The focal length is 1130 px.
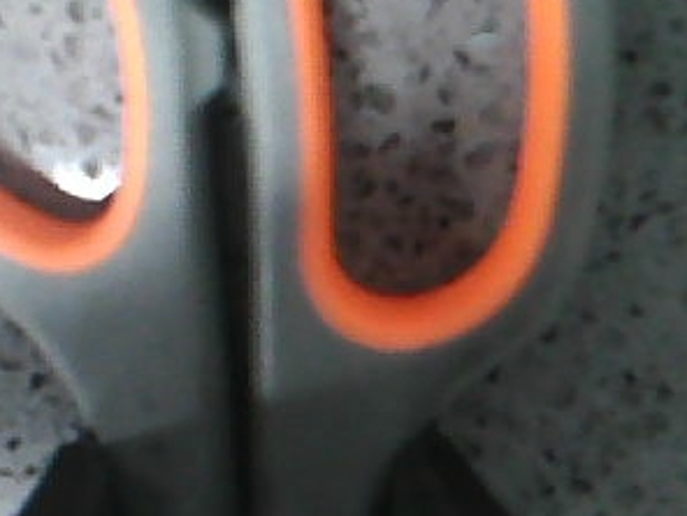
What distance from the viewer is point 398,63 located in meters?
0.110

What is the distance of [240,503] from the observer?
0.114 meters

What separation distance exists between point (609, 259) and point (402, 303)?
0.99 inches

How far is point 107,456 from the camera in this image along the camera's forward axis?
10.9cm

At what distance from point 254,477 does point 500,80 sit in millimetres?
46

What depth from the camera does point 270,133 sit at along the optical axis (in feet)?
0.336

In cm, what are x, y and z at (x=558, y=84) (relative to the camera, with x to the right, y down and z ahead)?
(1.9, -1.5, 10.1)

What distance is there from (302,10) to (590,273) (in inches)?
1.68

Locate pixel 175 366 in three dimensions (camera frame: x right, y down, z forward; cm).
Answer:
(-1.6, 1.0, 10.7)

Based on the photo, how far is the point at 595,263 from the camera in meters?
0.120

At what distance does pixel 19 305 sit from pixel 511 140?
5.0 centimetres

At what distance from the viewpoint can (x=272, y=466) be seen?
0.110 m

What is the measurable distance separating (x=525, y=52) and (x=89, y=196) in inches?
1.76

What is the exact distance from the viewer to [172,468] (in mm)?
110

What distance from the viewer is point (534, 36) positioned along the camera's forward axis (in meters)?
0.101

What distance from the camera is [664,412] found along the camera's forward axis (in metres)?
0.126

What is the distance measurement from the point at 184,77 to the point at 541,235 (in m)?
0.035

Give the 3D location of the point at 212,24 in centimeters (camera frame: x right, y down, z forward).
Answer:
(-1.2, -2.1, 10.1)
